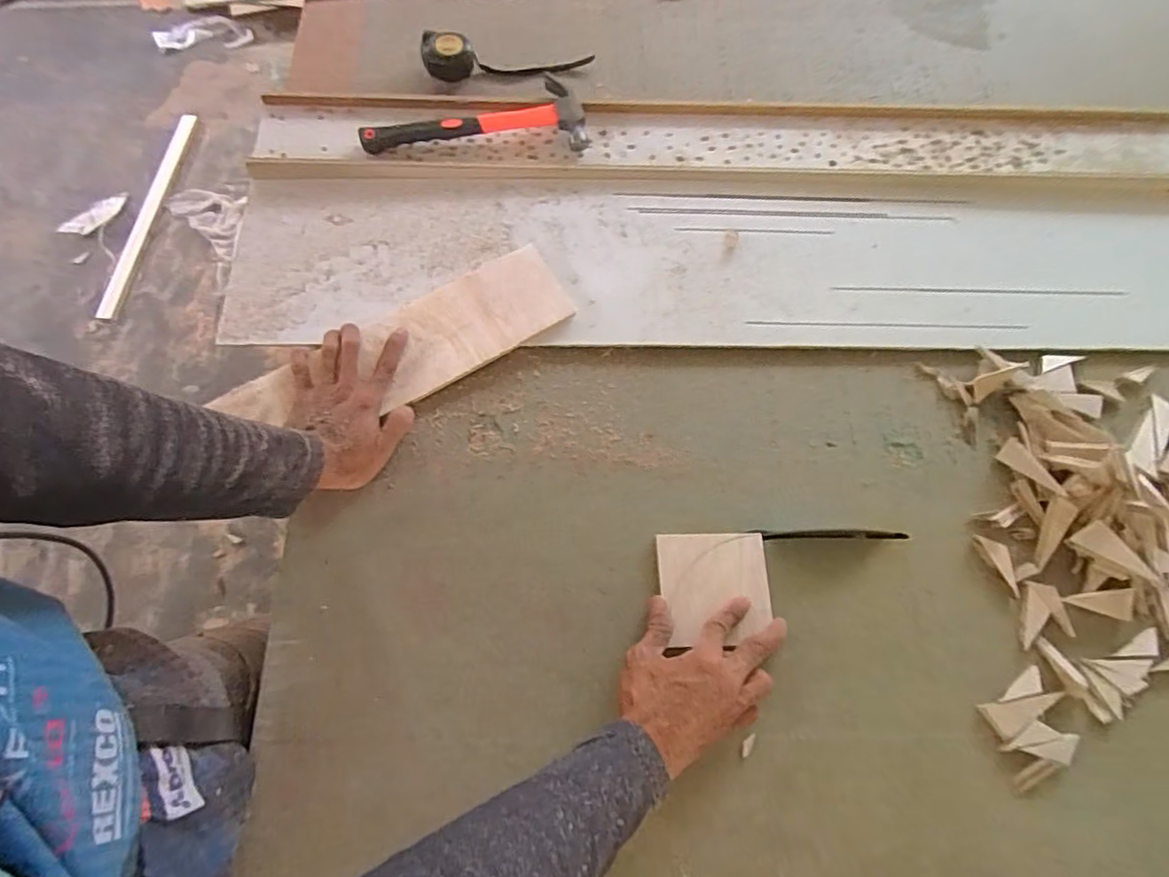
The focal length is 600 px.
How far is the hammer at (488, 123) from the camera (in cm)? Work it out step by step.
Edge pixels: (358, 129), (586, 124)
Actual span across the line of sight: about 27.7 cm
Span in the image = sqrt((586 - 358)^2 + (129 - 124)^2) = 228 px
Distance = focal length * actual span / span in the image = 600 * 27.7 / 228 = 72.9 cm
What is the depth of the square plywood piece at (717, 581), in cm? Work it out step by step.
Edge pixels: (658, 590), (769, 590)
Actual span across the line of sight: about 10.3 cm
Span in the image = 769 - 658 = 111 px
Distance = focal length * actual span / span in the image = 600 * 10.3 / 111 = 55.7 cm
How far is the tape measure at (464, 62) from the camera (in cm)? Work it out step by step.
Edge pixels: (419, 47), (591, 63)
Actual span across the line of sight: about 22.4 cm
Span in the image = sqrt((591 - 419)^2 + (63 - 47)^2) = 173 px
Distance = focal length * actual span / span in the image = 600 * 22.4 / 173 = 77.7 cm
